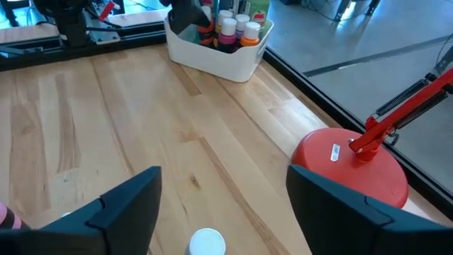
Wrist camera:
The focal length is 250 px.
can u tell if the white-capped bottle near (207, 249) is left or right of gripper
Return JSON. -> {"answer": "left"}
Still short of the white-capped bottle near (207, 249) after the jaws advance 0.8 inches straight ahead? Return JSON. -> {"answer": true}
